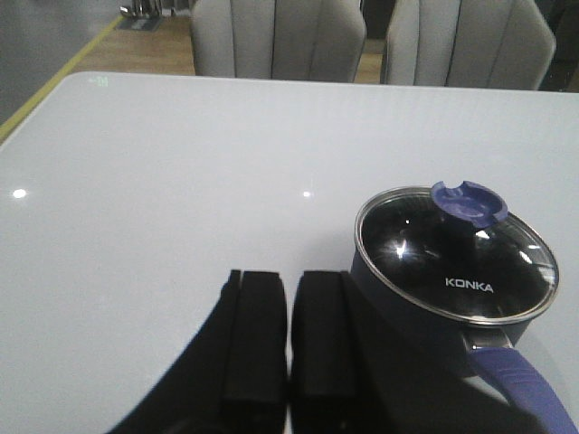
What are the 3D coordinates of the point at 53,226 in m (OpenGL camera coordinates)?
(-0.266, -0.033, -0.502)

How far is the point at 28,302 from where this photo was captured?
1.364ft

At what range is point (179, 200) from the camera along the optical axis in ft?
1.822

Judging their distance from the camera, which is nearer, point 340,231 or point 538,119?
point 340,231

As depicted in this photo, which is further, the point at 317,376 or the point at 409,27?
the point at 409,27

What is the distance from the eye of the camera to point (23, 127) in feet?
2.183

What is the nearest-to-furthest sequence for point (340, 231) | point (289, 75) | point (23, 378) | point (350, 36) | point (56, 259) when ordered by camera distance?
point (23, 378), point (56, 259), point (340, 231), point (350, 36), point (289, 75)

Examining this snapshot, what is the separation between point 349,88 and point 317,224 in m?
0.443

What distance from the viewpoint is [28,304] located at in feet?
1.361

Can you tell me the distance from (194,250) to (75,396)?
0.180m

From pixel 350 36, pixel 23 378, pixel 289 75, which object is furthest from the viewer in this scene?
pixel 289 75

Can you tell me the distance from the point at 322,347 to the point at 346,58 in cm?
122.3

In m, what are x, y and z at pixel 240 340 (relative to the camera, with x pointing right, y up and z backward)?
(-0.010, -0.027, -0.084)

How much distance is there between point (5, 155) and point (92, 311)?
321 mm

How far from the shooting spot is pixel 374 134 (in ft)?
2.410

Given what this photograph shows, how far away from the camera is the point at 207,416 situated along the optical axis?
6.3 cm

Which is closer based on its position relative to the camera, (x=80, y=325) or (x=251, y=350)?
(x=251, y=350)

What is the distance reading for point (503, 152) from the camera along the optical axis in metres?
0.718

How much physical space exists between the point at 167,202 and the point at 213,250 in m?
0.105

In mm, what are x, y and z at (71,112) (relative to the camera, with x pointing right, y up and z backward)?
(-350, 134, -713)

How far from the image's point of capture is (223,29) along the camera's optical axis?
1216 mm

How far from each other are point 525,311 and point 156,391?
13.15 inches

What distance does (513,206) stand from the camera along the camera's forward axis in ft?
1.964
